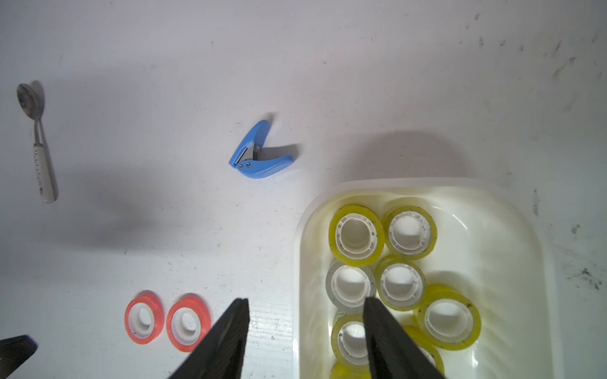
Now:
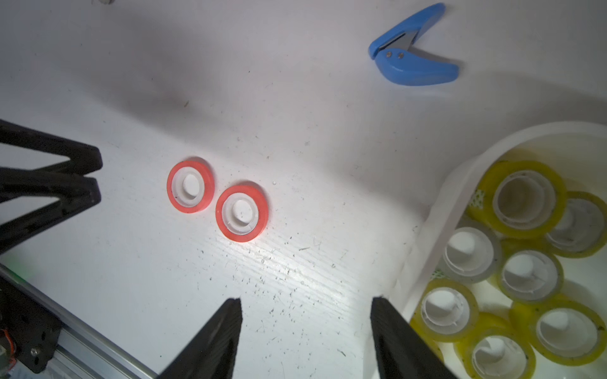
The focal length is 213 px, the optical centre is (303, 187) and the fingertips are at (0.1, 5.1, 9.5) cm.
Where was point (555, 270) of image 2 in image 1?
[416, 272]
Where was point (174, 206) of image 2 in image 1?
[134, 341]
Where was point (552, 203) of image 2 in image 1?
[374, 230]
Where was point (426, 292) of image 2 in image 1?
[336, 333]
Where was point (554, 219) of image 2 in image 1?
[381, 241]
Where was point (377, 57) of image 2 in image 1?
[236, 169]
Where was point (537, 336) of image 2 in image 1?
[431, 333]
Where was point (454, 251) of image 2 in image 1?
[351, 284]
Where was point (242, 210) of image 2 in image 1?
[189, 320]
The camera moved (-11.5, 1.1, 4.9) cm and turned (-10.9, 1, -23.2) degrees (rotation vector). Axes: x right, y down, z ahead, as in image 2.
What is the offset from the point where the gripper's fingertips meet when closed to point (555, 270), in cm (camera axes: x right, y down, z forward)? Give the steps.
Same point in image 1: (416, 272)
Lens distortion: small
With the camera's turn undone = (416, 272) rotated by (10.9, -1, 23.2) degrees = (372, 262)
Shift in x = 372 − 555 = -183 px
Pixels from centre = 372 − 303 = 69 px
Depth = (focal length × move right − pixels from centre × move ahead) ÷ shift = (213 × (-11.5) − 69 × 4.9) ÷ (-183) = (-2449.5 − 338.1) ÷ (-183) = -2787.6 ÷ (-183) = 15.2 cm
Right of the camera ≈ 18.1 cm
Down from the camera ≈ 5.6 cm
From the fingertips = (right, down, depth) − fingertips = (18.1, 5.6, 15.2) − (0.1, 5.1, 9.5) = (18.0, 0.5, 5.7) cm
Between the fingers? no
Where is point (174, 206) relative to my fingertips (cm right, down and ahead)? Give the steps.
Same point in image 1: (134, 341)
Lens distortion: small
With the camera's turn undone = (134, 341) rotated by (10.9, -1, 23.2) degrees = (105, 218)
Shift in x = 105 − 174 = -69 px
Pixels from centre = 105 − 303 = -198 px
Depth = (focal length × move right − pixels from centre × move ahead) ÷ shift = (213 × (-11.5) − (-198) × 4.9) ÷ (-69) = (-2449.5 − (-970.2)) ÷ (-69) = -1479.3 ÷ (-69) = 21.4 cm
Right of the camera ≈ -13.0 cm
Down from the camera ≈ 1.7 cm
From the fingertips = (right, down, depth) − fingertips = (-13.0, 1.7, 21.4) − (0.1, 5.1, 9.5) = (-13.1, -3.4, 11.9) cm
Between the fingers? no
